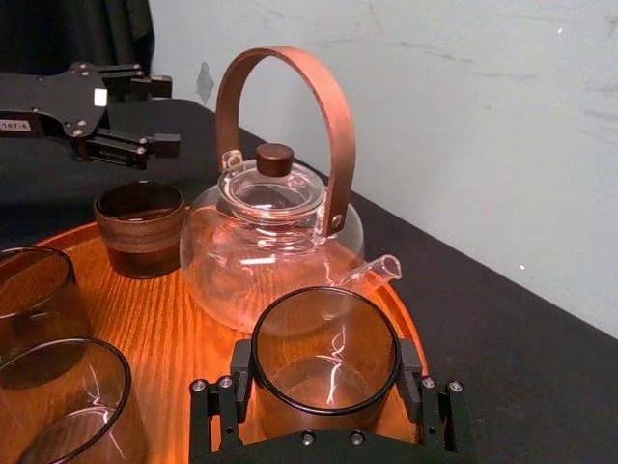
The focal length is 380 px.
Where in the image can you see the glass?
(326, 339)

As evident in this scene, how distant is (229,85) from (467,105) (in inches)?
8.95

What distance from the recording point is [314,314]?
7.68 inches

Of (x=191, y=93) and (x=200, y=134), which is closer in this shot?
(x=200, y=134)

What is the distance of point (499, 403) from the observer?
253 millimetres

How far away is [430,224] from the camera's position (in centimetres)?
43.4

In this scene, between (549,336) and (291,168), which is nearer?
(291,168)

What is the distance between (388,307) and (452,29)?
0.264 m

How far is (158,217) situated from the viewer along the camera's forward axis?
0.974ft

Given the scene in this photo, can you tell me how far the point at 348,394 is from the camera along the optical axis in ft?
0.628

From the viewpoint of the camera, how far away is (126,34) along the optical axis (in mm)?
817

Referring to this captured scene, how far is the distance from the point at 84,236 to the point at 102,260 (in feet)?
0.120

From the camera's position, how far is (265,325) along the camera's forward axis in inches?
7.07

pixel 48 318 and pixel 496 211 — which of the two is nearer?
pixel 48 318

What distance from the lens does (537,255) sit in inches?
13.86

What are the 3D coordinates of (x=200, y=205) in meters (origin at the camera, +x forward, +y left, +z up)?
(0.285, 0.083, 0.024)

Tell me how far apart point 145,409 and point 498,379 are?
237mm

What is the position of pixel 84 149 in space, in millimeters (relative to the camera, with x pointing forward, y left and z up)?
(277, 166, 65)
